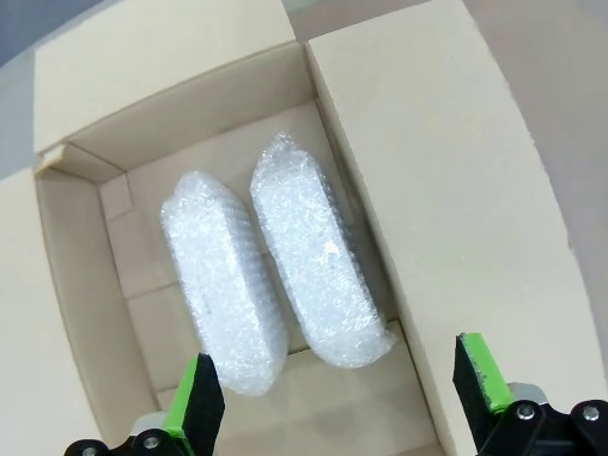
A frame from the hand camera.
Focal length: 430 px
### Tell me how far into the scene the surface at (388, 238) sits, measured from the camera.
27.4 centimeters.

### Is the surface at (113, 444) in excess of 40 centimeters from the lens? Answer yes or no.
No.

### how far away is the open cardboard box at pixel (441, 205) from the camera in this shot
27.0 centimeters.

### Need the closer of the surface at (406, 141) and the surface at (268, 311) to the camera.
The surface at (406, 141).

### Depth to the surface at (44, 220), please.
31.8 centimeters.

